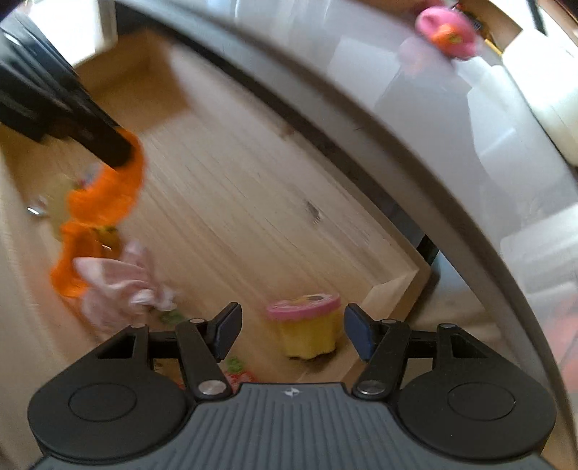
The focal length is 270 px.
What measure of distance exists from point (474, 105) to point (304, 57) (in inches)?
4.38

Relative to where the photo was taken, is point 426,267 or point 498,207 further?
point 426,267

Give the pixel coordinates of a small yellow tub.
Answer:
[307, 325]

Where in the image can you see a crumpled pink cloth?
[119,282]

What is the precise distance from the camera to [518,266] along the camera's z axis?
0.269ft

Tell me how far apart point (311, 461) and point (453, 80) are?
0.19 meters

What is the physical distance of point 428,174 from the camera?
8.4 centimetres

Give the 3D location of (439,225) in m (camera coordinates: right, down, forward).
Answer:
(0.054, -0.007, 0.090)

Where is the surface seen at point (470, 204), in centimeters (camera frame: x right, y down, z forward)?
(6.6, -1.4, 8.4)

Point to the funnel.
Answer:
(105, 195)

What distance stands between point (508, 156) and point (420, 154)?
0.09 metres

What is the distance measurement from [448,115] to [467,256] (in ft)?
0.22

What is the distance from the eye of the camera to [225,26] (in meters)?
0.09

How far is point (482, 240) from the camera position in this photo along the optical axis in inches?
3.21

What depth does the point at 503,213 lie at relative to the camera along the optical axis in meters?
0.09

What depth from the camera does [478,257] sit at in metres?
0.08

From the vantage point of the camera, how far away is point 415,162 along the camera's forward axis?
8.4 centimetres

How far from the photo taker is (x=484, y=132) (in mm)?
112

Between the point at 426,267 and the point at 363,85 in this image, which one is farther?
the point at 426,267

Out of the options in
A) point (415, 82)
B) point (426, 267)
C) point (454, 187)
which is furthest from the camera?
point (426, 267)
